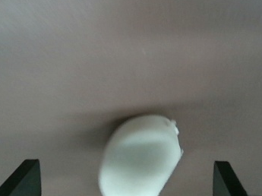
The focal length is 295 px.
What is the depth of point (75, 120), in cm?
21.6
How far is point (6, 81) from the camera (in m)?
0.208
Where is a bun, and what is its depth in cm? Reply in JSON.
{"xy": [138, 164], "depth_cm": 19.2}
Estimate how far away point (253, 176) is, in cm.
23.1
